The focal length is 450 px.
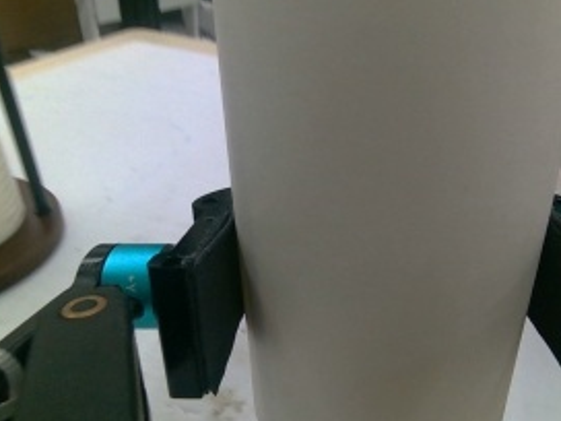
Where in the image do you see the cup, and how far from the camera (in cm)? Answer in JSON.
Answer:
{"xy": [388, 205], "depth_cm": 6.4}

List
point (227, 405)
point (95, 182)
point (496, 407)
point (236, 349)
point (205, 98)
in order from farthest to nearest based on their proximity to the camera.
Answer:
1. point (205, 98)
2. point (95, 182)
3. point (236, 349)
4. point (227, 405)
5. point (496, 407)

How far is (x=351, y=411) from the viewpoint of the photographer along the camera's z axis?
81 millimetres

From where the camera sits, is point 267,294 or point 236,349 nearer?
point 267,294

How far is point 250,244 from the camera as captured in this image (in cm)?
8.3

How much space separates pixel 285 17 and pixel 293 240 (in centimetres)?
3.3

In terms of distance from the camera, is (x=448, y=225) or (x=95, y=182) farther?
(x=95, y=182)

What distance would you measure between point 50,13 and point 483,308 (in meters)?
2.718

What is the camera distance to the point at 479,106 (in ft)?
0.188

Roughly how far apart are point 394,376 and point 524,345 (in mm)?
176

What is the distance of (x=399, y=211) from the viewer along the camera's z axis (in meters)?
0.064

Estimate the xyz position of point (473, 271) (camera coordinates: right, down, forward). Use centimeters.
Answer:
(3.1, 1.0, 6.9)

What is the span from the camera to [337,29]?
0.056 meters

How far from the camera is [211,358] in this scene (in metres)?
0.082

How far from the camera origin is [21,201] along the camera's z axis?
26.7 cm

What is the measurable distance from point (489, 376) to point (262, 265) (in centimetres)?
4.8

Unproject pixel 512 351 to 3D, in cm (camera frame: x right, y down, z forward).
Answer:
(4.6, 2.8, 8.3)

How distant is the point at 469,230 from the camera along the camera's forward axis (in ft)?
0.214
